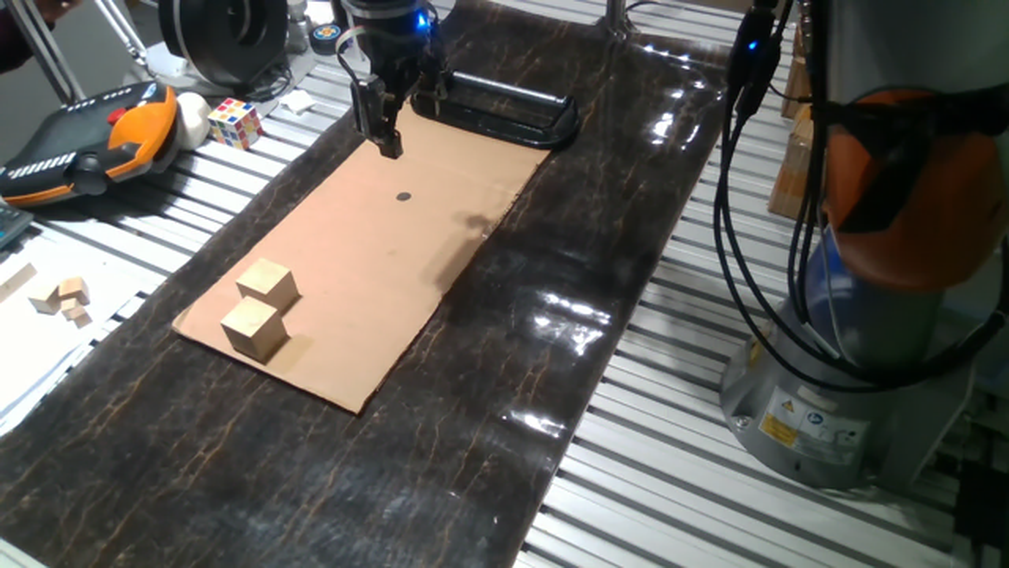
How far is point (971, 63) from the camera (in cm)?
43.8
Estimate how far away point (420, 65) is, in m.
0.777
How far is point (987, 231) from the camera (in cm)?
47.3
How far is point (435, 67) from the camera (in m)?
0.836
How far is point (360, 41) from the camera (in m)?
0.732
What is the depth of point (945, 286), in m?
0.489
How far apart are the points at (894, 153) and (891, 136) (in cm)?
1.1
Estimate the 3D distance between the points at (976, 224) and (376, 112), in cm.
53.4
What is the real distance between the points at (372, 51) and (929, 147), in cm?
50.4
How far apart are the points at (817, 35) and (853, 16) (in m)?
0.036
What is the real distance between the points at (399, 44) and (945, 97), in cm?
47.9
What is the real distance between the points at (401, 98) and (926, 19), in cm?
49.3
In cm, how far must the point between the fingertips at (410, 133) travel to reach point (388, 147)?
5.5
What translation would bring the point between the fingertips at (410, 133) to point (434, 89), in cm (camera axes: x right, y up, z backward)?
2.8, 5.0, 0.5
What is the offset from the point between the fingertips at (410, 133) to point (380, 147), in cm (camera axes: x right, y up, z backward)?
-2.7, -2.5, 4.5
